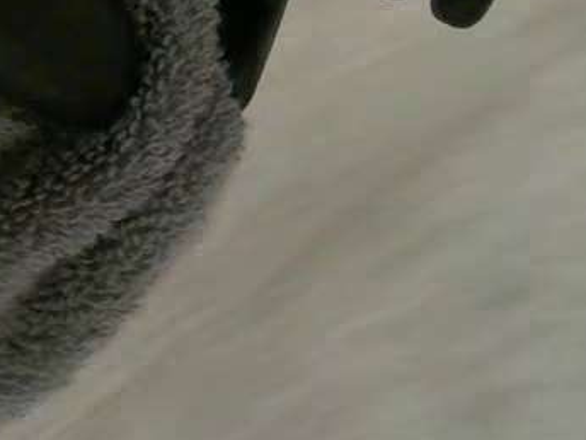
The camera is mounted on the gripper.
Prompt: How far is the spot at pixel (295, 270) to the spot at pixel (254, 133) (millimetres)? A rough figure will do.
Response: 135

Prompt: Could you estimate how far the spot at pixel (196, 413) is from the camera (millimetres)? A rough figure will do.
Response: 568

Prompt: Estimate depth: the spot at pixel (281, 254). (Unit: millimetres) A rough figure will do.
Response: 591

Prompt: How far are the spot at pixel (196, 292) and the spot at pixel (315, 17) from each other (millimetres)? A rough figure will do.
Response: 285

